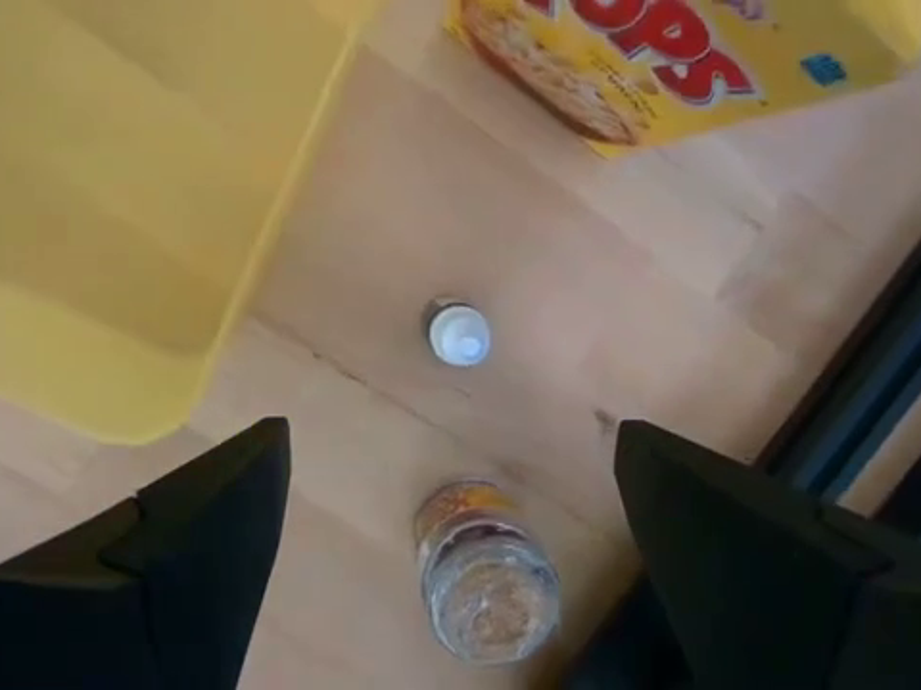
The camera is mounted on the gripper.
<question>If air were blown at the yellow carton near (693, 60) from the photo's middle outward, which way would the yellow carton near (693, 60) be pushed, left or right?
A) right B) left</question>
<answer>A) right</answer>
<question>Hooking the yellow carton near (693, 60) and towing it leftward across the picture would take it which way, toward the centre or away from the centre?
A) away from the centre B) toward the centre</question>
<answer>B) toward the centre</answer>
